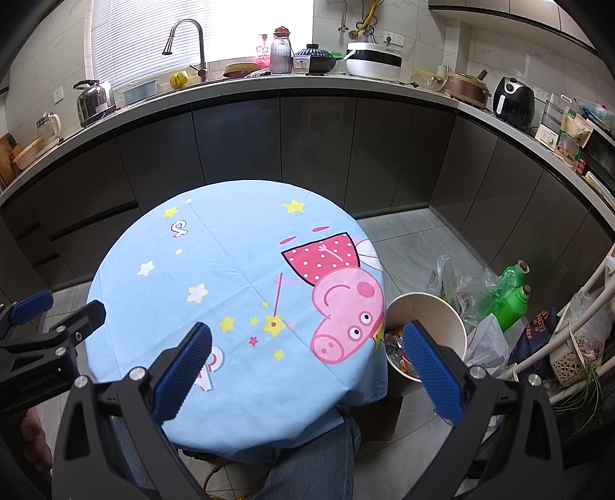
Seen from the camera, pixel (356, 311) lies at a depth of 31.7 centimetres.
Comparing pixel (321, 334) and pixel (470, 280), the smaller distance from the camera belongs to pixel (321, 334).
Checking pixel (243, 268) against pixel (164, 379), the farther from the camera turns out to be pixel (243, 268).
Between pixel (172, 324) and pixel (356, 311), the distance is 26.5 centimetres.
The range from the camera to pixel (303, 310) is 31.9 centimetres.
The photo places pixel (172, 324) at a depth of 29.2 centimetres.
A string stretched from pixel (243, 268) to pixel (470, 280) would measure 93.1 centimetres.
